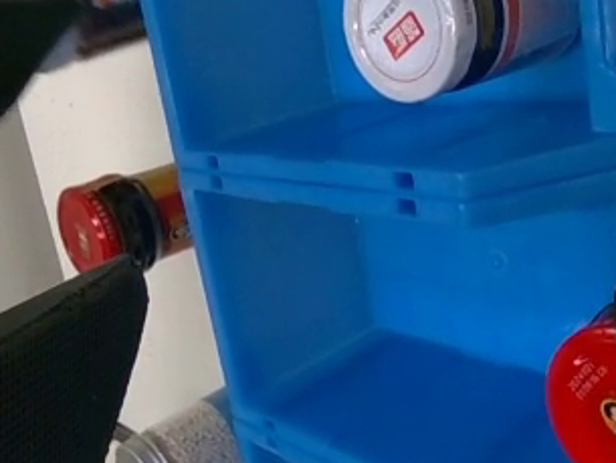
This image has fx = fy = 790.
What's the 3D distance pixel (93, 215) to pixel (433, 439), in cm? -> About 24.0 cm.
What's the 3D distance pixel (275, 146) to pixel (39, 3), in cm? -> About 14.8 cm.
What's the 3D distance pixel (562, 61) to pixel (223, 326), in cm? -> About 24.0 cm.
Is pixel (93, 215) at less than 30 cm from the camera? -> no
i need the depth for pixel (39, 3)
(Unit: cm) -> That's 42.4 cm.
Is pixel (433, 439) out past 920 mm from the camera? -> no
